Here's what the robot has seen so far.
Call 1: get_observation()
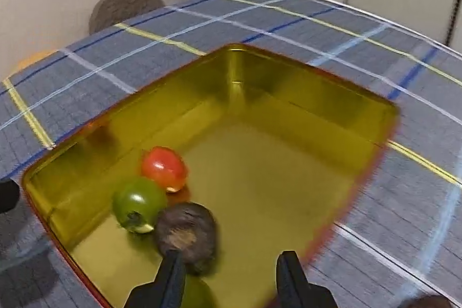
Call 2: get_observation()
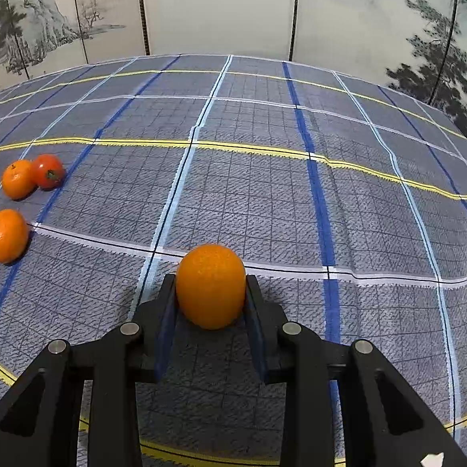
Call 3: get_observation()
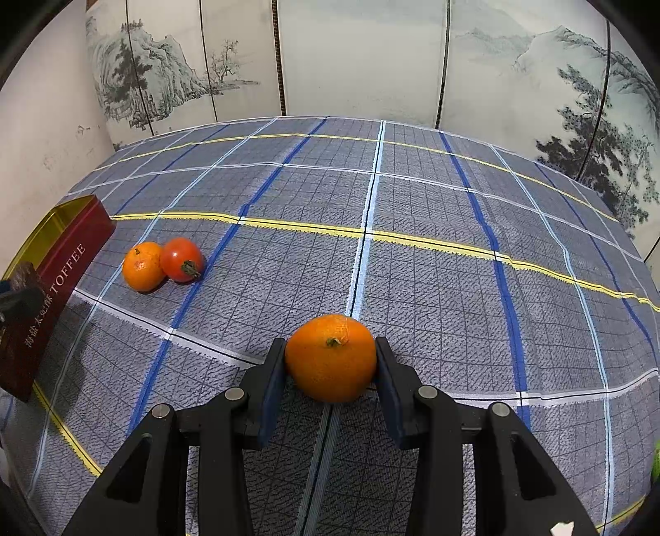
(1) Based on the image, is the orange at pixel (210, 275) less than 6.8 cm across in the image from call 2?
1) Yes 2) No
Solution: 1) Yes
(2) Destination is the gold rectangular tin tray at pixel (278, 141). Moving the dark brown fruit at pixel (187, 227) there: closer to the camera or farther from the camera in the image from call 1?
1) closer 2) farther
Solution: 2) farther
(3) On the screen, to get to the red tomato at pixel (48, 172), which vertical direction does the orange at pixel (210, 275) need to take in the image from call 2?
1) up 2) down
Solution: 1) up
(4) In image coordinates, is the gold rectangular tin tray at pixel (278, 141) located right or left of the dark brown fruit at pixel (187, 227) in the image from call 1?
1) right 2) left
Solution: 1) right
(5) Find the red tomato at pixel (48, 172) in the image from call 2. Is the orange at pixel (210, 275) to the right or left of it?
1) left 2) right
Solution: 2) right
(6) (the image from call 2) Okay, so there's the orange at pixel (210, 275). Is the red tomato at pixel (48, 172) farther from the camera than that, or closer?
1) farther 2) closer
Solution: 1) farther
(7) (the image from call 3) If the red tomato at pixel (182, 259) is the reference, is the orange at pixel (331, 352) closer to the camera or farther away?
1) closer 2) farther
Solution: 1) closer
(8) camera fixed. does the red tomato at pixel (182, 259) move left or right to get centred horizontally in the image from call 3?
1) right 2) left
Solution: 1) right
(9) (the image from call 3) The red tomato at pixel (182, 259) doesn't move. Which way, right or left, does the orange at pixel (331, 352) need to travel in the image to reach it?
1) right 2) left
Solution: 2) left
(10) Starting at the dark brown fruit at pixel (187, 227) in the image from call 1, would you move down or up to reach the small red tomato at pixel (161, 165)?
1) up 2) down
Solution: 1) up
